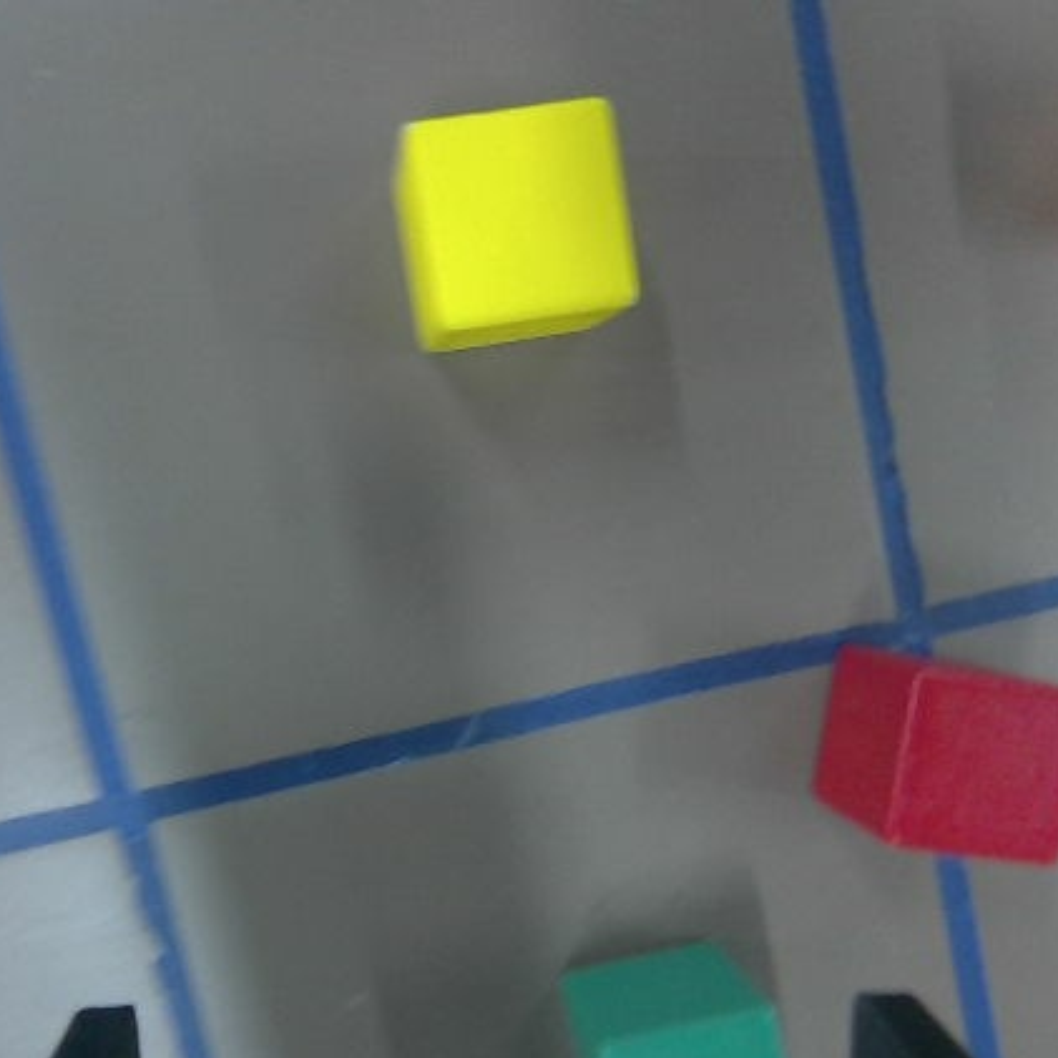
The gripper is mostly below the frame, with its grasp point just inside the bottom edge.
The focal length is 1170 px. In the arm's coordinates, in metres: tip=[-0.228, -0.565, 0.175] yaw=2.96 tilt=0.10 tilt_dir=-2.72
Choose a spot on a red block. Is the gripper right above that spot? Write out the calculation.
Red block: at (956, 760)
Going straight down, the gripper lands at: (394, 767)
Error right in the image ~ 0.144 m
Error up in the image ~ 0.006 m
Image right, in the arm's axes = (cos(yaw), sin(yaw)) = (cos(2.96), sin(2.96)) = (-0.984, 0.181)
Image up, in the arm's axes = (-sin(yaw), cos(yaw)) = (-0.181, -0.984)
Move = error right * image right + error up * image up = 0.144 * (-0.984, 0.181) + 0.006 * (-0.181, -0.984) = (-0.143, 0.020) m
Target = tip + move = (-0.228, -0.565) + (-0.143, 0.020) = (-0.371, -0.545) m
Length of the move = sqrt((-0.143)**2 + 0.020**2) = 0.144 m
Lined up (within 0.02 m)? 0.144 >= 0.02, so no
